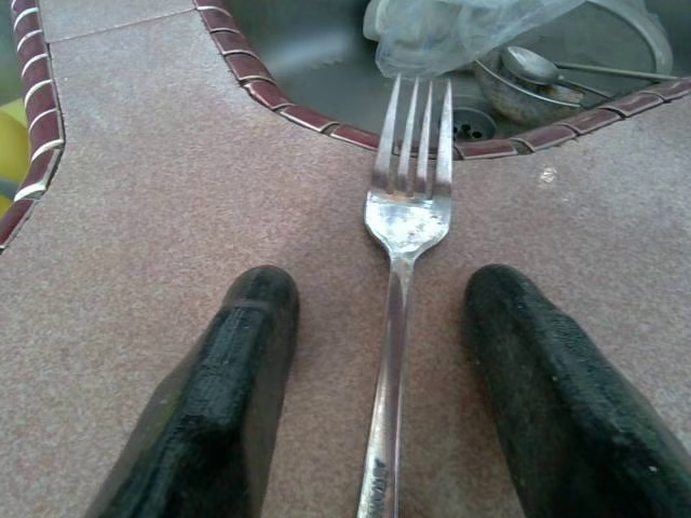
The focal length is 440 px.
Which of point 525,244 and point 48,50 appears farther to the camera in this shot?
point 48,50

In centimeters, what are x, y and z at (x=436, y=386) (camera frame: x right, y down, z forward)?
(1.9, 2.9, 9.5)

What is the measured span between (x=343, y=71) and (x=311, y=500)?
1.325 ft

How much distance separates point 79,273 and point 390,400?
0.087m

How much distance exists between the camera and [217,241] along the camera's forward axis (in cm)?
11.9

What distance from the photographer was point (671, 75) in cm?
33.1

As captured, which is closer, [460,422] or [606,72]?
[460,422]

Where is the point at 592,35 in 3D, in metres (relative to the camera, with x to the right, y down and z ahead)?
(0.218, -0.196, 0.385)

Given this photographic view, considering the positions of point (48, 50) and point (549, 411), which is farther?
point (48, 50)

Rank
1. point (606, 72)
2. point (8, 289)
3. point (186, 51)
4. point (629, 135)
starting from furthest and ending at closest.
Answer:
point (606, 72), point (186, 51), point (629, 135), point (8, 289)

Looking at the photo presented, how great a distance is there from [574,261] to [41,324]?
13.5cm

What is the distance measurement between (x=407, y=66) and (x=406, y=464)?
328mm

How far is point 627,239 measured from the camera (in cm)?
11.4

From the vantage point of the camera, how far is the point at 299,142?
13.9 cm

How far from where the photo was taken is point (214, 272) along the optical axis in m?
0.114

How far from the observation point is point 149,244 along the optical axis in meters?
0.119

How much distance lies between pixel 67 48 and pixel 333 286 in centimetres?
15.6

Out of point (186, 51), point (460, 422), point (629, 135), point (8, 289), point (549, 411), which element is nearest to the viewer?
point (549, 411)

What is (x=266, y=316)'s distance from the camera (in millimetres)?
84

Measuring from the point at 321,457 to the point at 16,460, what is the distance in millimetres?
64

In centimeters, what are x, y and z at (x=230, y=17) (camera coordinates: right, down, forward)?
(-5.2, -10.5, 19.1)

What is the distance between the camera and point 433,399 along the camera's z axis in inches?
3.67

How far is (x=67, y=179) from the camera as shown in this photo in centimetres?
13.4
